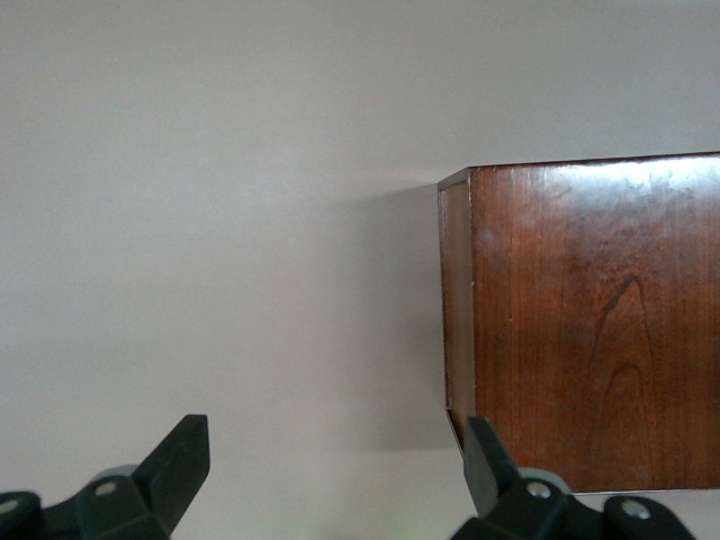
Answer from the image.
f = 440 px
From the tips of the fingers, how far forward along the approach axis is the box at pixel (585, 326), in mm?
264 mm or so.
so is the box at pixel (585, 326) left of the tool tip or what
no
